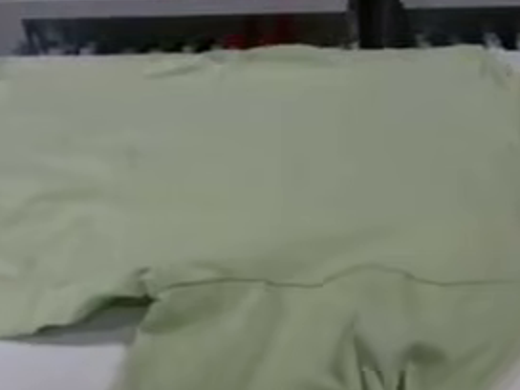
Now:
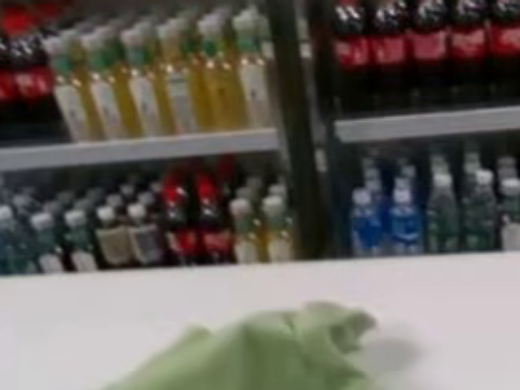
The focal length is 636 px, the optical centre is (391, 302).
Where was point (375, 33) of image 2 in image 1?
out of view
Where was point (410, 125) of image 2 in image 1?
out of view
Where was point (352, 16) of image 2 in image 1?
out of view
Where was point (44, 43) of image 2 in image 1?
out of view
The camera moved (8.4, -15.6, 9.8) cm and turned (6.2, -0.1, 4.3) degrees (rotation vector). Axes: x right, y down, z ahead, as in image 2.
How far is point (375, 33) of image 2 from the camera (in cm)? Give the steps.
In image 1: out of view, so can't triangulate
Depth by eye ≈ 116.0 cm
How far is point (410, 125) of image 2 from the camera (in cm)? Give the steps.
In image 1: out of view, so can't triangulate
Depth by eye ≈ 119.0 cm
